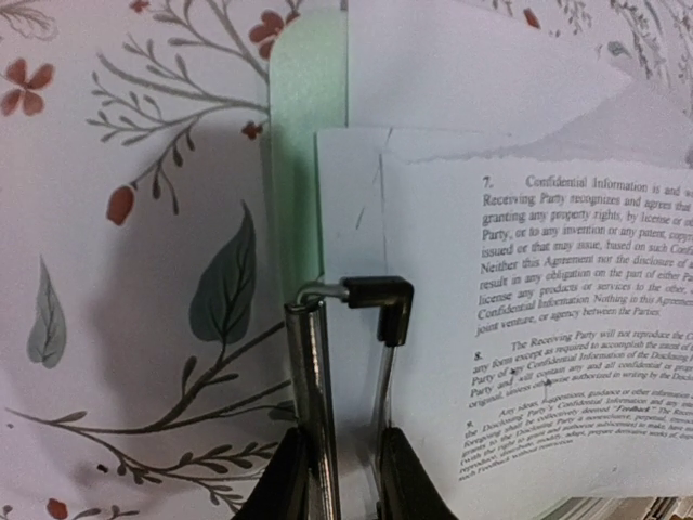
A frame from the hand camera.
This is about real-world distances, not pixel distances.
**Question:** Compute the norm of the vector from the point at (99,393) to the point at (492,44).
**Answer:** 14.0 cm

**Question:** What's the camera's distance to the point at (492,44)?
**Answer:** Roughly 8.8 cm.

**Question:** For this image, determine the depth of the point at (497,246).
**Answer:** 9.9 cm.

**Question:** How far do you reckon the point at (332,365) is from the point at (121,355)?
**Answer:** About 5.1 cm, straight-line.

**Question:** Camera-wise, the point at (197,16) or the point at (332,365), which is closer?
**Answer:** The point at (197,16) is closer to the camera.

**Question:** How far is the point at (172,132) away from the point at (497,246)?
**Answer:** Estimated: 8.8 cm.

**Question:** Could you estimate how far the point at (99,393) is from the camera?
**Answer:** I'd say 7.2 cm.

**Question:** what depth is the point at (121,355) at
**Answer:** The point at (121,355) sits about 7.3 cm away.

